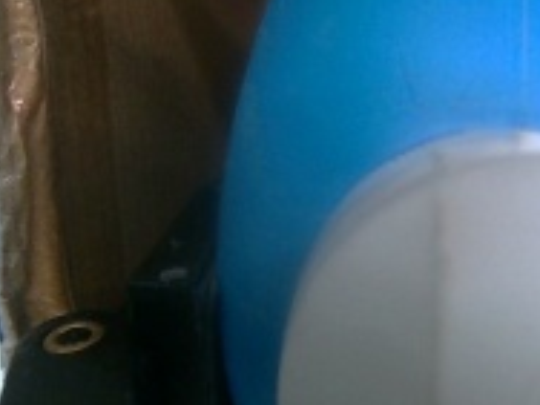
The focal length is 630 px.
Prompt: Camera distance of the blue bottle at (x=463, y=76)?
1: 15 mm 2: 31 mm 3: 8 mm 4: 63 mm
Response: 4

Prompt: How much further from the lens than the surface at (x=501, y=303) is the surface at (x=81, y=326)?
1: 13 mm 2: 26 mm
Response: 2

Prompt: Depth reading at the surface at (x=78, y=84)?
1: 151 mm 2: 45 mm 3: 82 mm 4: 25 mm
Response: 3

Prompt: What distance separates the surface at (x=216, y=326) from the camera?
1: 79 mm 2: 238 mm 3: 137 mm
Response: 1

Prompt: Tell me the distance between the camera and the surface at (x=432, y=56).
1: 91 mm 2: 132 mm 3: 64 mm
Response: 3

